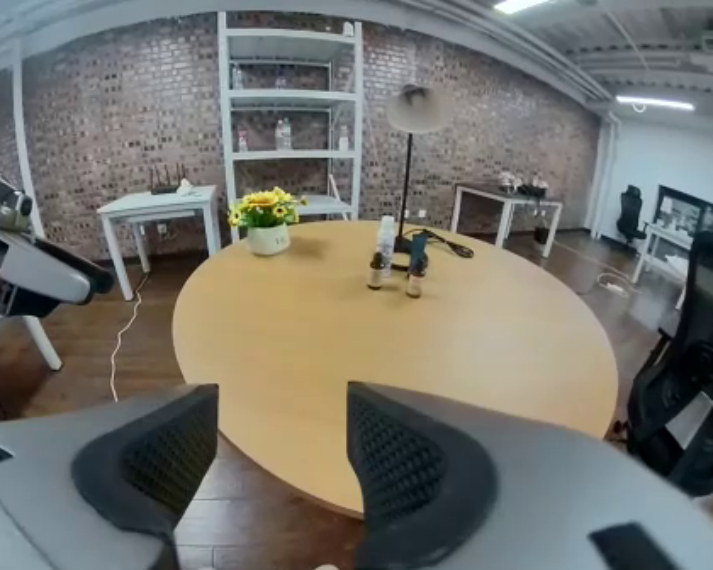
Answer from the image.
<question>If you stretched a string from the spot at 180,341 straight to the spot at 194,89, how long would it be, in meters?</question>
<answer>2.45 m.</answer>
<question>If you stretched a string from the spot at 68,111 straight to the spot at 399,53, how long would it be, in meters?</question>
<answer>3.39 m.</answer>
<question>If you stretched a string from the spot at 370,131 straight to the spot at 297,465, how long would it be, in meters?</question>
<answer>2.79 m.</answer>
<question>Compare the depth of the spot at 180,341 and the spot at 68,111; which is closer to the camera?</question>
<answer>The spot at 180,341.</answer>
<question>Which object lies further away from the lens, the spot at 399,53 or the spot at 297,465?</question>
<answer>The spot at 399,53.</answer>
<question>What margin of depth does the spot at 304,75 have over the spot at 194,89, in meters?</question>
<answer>0.33 m.</answer>
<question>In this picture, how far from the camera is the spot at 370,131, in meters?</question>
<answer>2.40 m.</answer>
